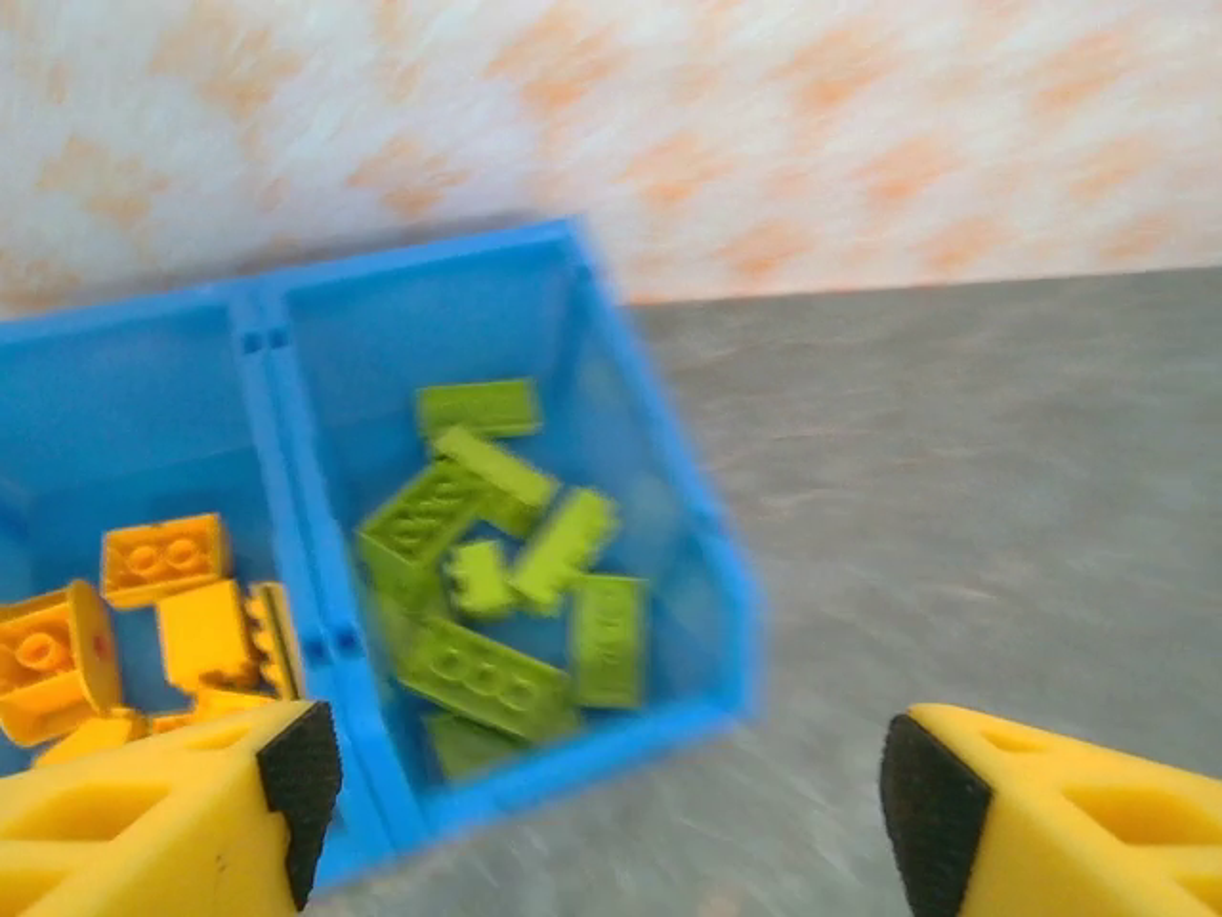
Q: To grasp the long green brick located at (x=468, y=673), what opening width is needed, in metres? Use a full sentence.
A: A gripper closing on the long green brick located at (x=468, y=673) needs an opening of about 0.034 metres.
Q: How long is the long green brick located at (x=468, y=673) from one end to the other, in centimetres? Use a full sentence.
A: The physical length of the long green brick located at (x=468, y=673) comes to roughly 8.0 centimetres.
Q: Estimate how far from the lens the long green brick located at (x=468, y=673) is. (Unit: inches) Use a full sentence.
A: The distance from the camera to the long green brick located at (x=468, y=673) is 12.9 inches.
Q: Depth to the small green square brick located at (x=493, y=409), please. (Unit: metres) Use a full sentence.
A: The distance between the lens and the small green square brick located at (x=493, y=409) is 0.419 metres.
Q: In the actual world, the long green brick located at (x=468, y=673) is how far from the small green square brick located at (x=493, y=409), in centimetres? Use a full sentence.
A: The actual distance between the long green brick located at (x=468, y=673) and the small green square brick located at (x=493, y=409) is close to 15.2 centimetres.
